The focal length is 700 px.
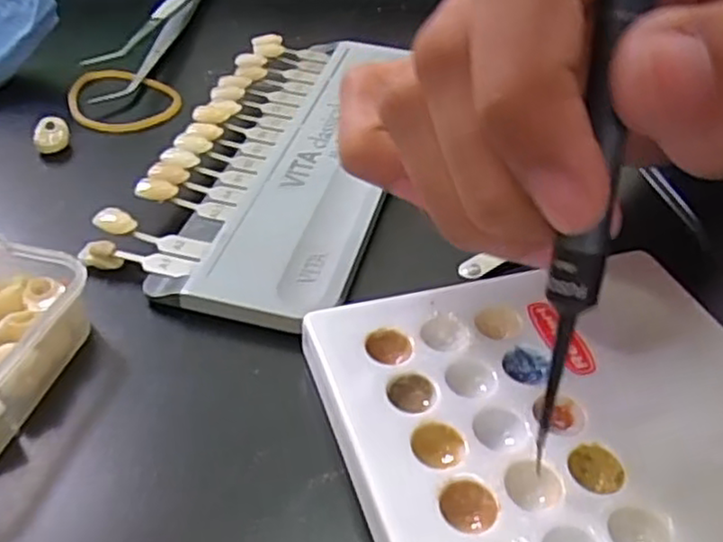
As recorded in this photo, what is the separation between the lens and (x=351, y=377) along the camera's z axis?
0.477 feet

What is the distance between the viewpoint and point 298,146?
0.22 m

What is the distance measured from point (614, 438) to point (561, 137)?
0.07 metres

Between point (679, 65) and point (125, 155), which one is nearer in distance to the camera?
point (679, 65)

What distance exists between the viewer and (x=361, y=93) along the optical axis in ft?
0.50

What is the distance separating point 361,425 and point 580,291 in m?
0.05

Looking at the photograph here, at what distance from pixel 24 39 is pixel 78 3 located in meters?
0.10

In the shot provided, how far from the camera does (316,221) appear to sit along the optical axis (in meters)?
0.19

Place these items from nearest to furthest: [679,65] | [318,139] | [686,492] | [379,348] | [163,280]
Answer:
[679,65]
[686,492]
[379,348]
[163,280]
[318,139]

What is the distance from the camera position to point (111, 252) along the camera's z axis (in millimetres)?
183

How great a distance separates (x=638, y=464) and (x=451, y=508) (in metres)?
0.04

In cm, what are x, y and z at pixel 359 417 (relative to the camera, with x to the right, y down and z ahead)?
(0.0, 2.9, 13.7)

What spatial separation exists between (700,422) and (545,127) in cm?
7.7

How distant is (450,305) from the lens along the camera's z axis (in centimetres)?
16.4

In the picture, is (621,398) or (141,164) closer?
(621,398)

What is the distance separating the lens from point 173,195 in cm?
19.9

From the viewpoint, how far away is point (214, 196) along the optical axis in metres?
0.20

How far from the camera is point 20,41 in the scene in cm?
25.5

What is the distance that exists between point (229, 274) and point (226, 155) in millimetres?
59

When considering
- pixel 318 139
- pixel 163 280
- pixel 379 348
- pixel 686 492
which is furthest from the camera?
pixel 318 139

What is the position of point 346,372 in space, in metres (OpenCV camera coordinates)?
(-0.003, 0.021, 0.146)

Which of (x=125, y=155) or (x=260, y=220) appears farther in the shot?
(x=125, y=155)

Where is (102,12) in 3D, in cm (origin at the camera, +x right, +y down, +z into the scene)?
(-12.6, -12.6, 34.5)
